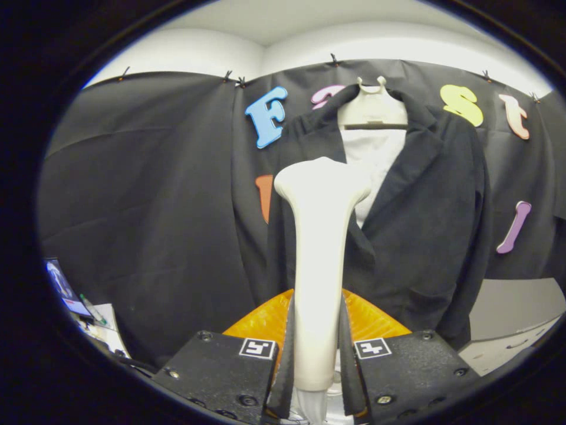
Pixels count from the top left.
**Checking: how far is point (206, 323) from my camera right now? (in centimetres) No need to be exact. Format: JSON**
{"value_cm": 84}

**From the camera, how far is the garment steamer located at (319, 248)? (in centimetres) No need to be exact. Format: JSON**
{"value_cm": 12}

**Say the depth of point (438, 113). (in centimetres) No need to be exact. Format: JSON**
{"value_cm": 21}

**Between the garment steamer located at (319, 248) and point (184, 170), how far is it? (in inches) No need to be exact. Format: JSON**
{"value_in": 31}

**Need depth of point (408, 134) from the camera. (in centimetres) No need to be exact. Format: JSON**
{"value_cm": 24}

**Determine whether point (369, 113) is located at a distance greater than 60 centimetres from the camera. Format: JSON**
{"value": false}

